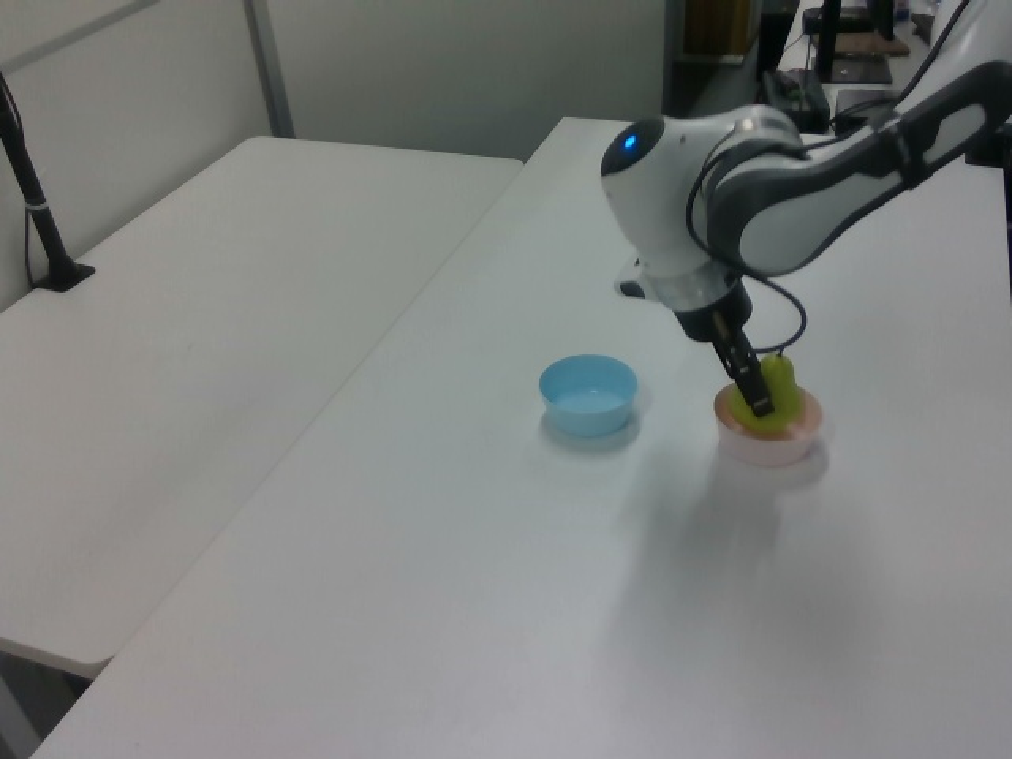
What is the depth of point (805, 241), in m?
0.780
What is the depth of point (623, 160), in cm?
84.5
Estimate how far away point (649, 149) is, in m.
0.834
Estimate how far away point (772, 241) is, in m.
0.777
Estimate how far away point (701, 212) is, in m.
0.879
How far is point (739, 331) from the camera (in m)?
0.965
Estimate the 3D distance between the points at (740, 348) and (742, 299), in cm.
5.1
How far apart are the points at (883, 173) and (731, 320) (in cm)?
23.4
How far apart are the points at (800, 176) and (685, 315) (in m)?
0.223
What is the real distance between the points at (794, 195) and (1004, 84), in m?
0.171
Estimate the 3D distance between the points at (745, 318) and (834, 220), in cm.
20.1
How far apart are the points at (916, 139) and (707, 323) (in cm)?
27.2
